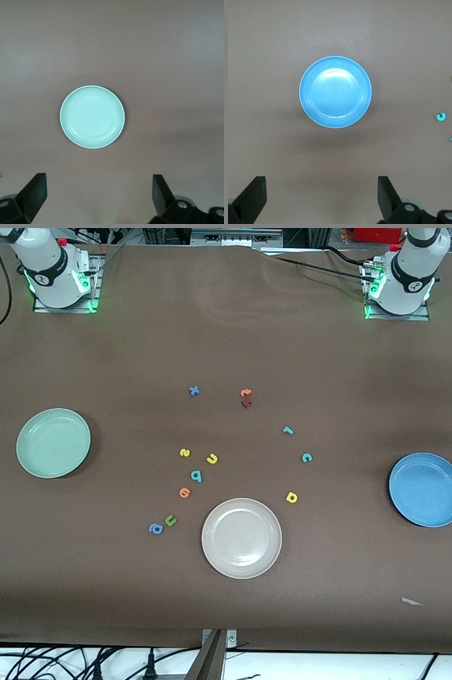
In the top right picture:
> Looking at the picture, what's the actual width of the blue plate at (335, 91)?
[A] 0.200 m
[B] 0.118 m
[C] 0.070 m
A
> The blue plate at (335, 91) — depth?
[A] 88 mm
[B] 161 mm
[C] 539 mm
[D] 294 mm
C
